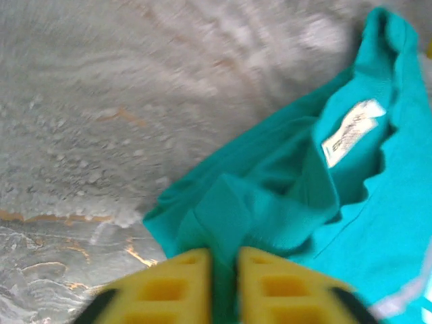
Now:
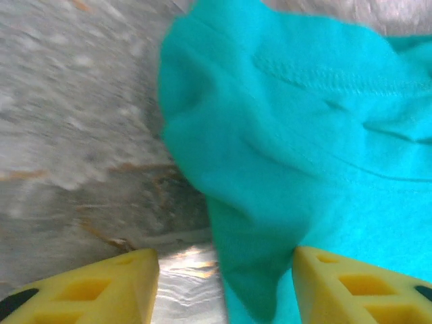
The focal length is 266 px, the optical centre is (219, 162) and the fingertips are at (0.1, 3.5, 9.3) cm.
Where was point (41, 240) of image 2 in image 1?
[105, 259]
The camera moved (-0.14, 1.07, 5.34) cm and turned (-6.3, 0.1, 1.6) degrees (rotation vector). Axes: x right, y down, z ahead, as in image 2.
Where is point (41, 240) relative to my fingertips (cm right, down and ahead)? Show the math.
In image 1: (105, 259)
Lens distortion: small
Without the rotation = (105, 259) rotated by (6.3, -0.1, -1.6) degrees = (111, 230)
Shift in x = 111 − 41 = 70 px
Pixels from centre = 111 − 219 = -108 px
Depth = (focal length × move right − pixels from centre × move ahead) ÷ shift = (266 × (-0.14) − (-108) × 5.34) ÷ 70 = (-37.24 − (-576.72)) ÷ 70 = 539.48 ÷ 70 = 7.7 cm
Right of the camera = (x − centre x) × depth ÷ focal length = (41 − 219) × 7.7 ÷ 266 = -5.2 cm
Down from the camera = (y − centre y) × depth ÷ focal length = (240 − 162) × 7.7 ÷ 266 = 2.3 cm
Offset = (right, down, depth) − fingertips = (-5.2, 2.3, 7.7) − (0.1, 3.5, 9.3) = (-5.3, -1.2, -1.6) cm
Between the fingers? no
